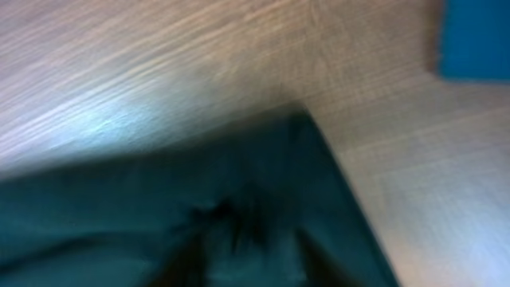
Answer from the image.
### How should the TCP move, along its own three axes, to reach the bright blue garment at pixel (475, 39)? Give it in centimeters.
8.5 cm to the right, 6.6 cm up, 3.4 cm forward

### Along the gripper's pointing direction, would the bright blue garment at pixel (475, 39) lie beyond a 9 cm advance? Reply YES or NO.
NO

